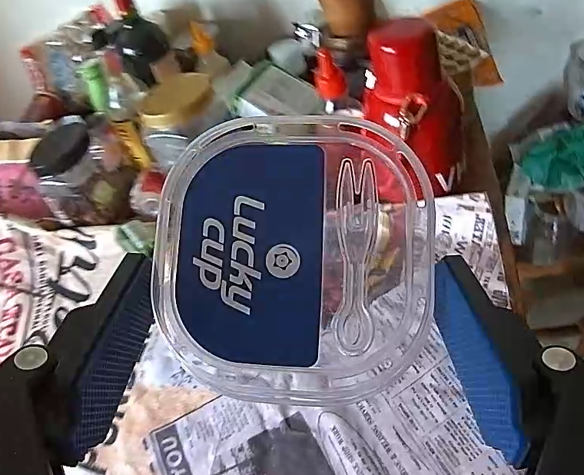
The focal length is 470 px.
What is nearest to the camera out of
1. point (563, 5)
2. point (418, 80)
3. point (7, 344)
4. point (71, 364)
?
point (71, 364)

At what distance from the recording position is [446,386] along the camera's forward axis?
363 mm

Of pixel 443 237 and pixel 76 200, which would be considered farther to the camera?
pixel 76 200

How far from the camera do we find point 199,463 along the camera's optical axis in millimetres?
375

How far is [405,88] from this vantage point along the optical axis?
0.387 meters

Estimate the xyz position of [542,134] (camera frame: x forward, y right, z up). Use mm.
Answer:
(671, 404, 149)

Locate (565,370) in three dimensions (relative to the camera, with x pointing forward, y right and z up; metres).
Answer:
(0.076, 0.050, -0.027)

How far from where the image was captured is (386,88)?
40.0 centimetres

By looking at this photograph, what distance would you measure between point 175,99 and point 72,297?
0.905 feet

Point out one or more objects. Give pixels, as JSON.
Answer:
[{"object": "clear cup lid", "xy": [290, 251]}]

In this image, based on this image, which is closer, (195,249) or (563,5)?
(195,249)

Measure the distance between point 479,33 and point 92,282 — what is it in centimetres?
64.2

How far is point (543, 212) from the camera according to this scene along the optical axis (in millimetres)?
665

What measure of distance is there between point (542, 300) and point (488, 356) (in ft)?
3.496

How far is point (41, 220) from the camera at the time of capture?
1.909ft

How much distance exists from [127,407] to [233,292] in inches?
14.90

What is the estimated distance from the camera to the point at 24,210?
0.607m

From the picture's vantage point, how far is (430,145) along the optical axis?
0.410 m
